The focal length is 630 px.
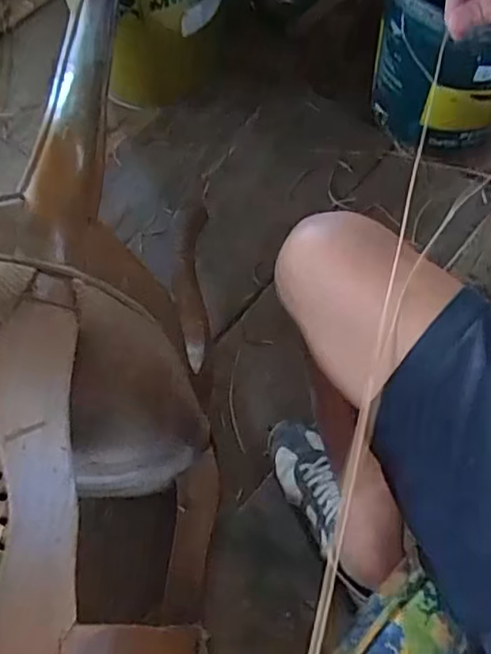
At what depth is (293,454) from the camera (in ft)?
2.84

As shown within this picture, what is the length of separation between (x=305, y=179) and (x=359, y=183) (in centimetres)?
9.9

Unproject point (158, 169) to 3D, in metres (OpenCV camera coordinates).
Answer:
(-0.152, -0.276, 1.094)

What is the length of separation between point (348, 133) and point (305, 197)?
155 mm

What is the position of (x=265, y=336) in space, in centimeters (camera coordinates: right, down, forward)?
(3.2, 1.4, 99.4)

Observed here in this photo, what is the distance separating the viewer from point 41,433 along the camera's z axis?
1.419 feet

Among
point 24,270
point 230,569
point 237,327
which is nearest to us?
point 24,270

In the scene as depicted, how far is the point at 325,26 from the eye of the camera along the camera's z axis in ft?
4.25

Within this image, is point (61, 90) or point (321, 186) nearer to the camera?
point (61, 90)

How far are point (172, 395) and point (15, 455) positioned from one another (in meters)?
0.23

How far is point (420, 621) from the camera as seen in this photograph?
0.52m

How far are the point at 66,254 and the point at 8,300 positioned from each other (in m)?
0.07

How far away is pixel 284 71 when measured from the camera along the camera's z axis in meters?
1.39

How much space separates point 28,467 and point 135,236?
688 mm

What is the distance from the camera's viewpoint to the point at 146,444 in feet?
2.15

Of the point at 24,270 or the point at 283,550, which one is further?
the point at 283,550

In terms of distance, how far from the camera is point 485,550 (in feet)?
1.53

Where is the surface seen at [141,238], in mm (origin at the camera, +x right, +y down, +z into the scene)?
(-176, -151, 1064)

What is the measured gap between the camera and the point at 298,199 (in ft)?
3.75

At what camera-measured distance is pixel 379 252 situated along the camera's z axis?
20.30 inches

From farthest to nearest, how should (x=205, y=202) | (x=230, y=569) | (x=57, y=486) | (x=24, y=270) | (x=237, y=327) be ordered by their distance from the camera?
(x=205, y=202), (x=237, y=327), (x=230, y=569), (x=24, y=270), (x=57, y=486)

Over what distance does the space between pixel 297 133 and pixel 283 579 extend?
77.7 cm
